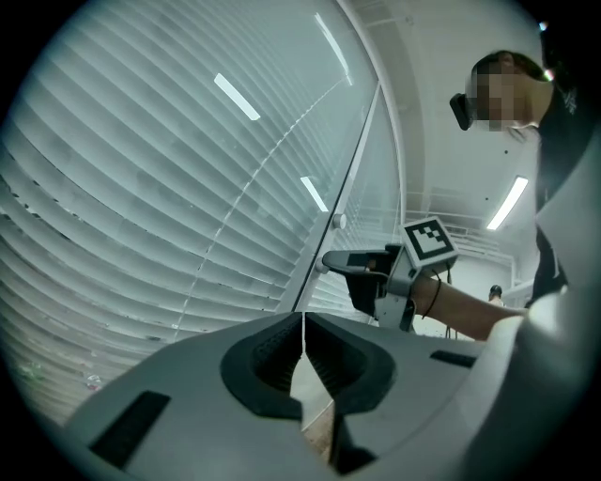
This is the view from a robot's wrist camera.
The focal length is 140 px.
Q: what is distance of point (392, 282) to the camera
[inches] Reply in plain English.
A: The z-distance from the camera to point (392, 282) is 5.6 inches.
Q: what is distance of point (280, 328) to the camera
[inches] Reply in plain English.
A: The z-distance from the camera to point (280, 328) is 3.0 inches.
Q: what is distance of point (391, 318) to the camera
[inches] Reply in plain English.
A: The z-distance from the camera to point (391, 318) is 5.5 inches.
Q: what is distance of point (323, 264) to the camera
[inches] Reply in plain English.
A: The z-distance from the camera to point (323, 264) is 9.0 inches.
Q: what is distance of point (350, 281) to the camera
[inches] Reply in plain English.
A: The z-distance from the camera to point (350, 281) is 8.4 inches.
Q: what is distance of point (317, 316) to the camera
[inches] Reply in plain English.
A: The z-distance from the camera to point (317, 316) is 3.6 inches.
